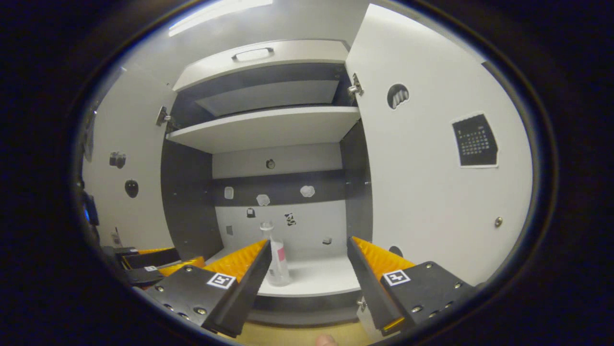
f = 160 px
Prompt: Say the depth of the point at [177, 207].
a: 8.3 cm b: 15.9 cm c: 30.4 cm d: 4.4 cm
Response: c

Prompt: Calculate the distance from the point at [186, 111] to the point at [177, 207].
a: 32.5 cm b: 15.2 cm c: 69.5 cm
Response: a

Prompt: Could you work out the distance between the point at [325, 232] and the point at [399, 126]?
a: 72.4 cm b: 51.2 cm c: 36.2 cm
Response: b

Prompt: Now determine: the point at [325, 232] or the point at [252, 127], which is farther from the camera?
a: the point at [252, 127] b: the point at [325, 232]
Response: b

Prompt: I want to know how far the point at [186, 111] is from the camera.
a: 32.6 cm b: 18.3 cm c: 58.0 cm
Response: a

